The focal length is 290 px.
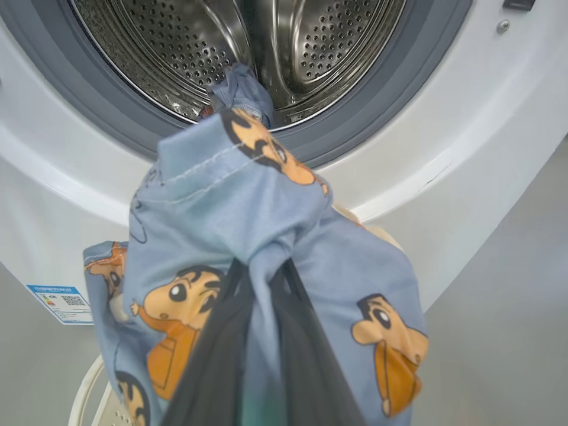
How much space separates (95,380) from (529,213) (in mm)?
921

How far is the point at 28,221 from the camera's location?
0.264 metres

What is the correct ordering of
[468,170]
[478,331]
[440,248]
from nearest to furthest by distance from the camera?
1. [468,170]
2. [440,248]
3. [478,331]

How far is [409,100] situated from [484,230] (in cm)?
18.8

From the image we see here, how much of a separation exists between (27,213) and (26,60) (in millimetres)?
145

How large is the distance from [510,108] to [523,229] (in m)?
0.596

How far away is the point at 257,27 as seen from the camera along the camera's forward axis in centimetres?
46.4

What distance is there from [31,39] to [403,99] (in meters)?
0.275

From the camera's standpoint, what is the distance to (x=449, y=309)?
1.673 ft

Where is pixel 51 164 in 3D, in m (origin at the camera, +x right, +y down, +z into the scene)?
(-0.205, -0.042, 0.241)

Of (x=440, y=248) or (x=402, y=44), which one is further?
(x=440, y=248)

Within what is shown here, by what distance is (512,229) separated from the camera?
2.207ft

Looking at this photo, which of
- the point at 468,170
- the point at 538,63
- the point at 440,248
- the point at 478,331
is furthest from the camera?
the point at 478,331

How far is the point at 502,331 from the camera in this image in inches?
19.09

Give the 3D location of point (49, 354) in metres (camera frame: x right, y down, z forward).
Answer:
(-0.360, 0.218, 0.419)

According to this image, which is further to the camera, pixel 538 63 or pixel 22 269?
pixel 22 269

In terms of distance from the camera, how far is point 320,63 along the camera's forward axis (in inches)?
20.75

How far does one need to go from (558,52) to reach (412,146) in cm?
11.6

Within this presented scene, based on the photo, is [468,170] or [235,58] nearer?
[468,170]

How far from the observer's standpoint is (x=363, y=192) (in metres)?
0.294

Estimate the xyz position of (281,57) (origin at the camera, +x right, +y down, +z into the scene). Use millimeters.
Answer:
(-3, -272, 496)

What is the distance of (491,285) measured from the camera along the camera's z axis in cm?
55.3

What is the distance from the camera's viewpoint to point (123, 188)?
0.269 meters
